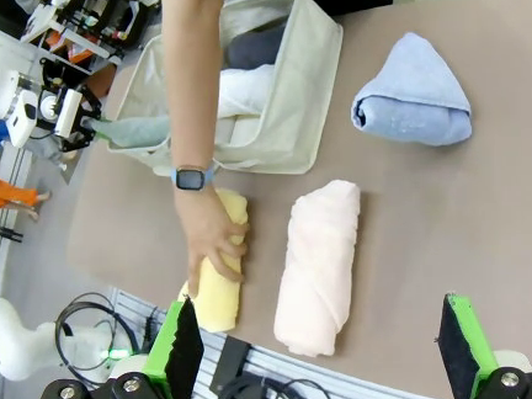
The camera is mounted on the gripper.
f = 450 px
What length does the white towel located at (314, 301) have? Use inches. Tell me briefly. Maybe 9.3in.
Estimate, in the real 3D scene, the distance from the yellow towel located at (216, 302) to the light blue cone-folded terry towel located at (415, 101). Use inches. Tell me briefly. About 17.1in.
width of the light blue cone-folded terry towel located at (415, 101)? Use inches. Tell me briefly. About 5.6in.
